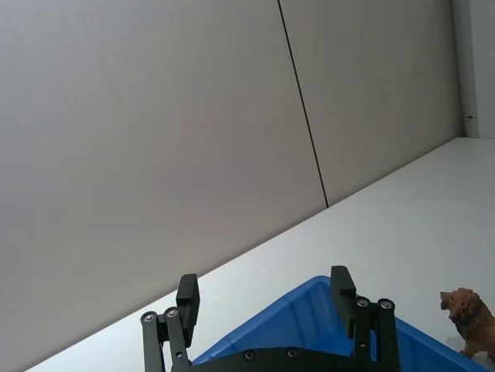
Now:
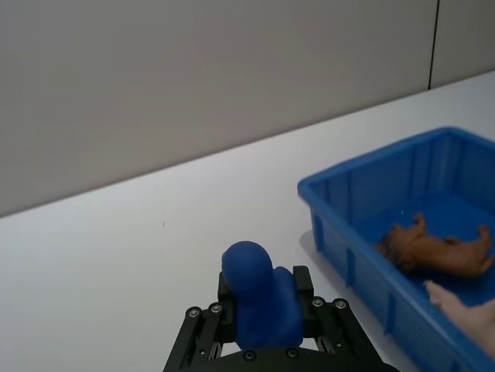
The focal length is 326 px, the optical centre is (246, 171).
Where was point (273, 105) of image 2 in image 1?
[187, 253]
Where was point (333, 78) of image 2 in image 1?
[240, 217]
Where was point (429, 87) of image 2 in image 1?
[327, 205]
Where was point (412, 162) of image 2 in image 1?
[294, 316]
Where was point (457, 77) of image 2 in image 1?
[351, 190]
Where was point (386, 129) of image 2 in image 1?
[292, 259]
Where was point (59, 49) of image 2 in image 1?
out of view
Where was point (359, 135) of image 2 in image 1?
[269, 270]
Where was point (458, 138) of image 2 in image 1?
[328, 286]
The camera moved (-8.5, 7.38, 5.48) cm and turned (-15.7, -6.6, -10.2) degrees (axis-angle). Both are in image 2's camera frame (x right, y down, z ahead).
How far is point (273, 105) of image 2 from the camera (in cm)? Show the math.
In image 1: (187, 253)
Lens distortion: small
With the camera's turn undone = (187, 253) rotated by (15.7, 6.6, 10.2) degrees = (221, 154)
Parallax in x = 221 - 273 = -52 px
Pixels from centre = 221 - 246 = -25 px
Depth = (focal length * move right - pixels from centre * move ahead) / parallax = (326 * (-8.5) - (-25) * 5.48) / (-52) = (-2771 - (-137)) / (-52) = -2634 / (-52) = 50.7 cm
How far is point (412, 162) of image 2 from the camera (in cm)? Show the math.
In image 1: (294, 316)
Lens distortion: small
With the camera's turn undone = (294, 316) rotated by (15.7, 6.6, 10.2) degrees = (310, 229)
Parallax in x = 310 - 412 = -102 px
Pixels from centre = 310 - 246 = 64 px
Depth = (focal length * move right - pixels from centre * move ahead) / parallax = (326 * (-8.5) - 64 * 5.48) / (-102) = (-2771 - 350.72) / (-102) = -3121.72 / (-102) = 30.6 cm
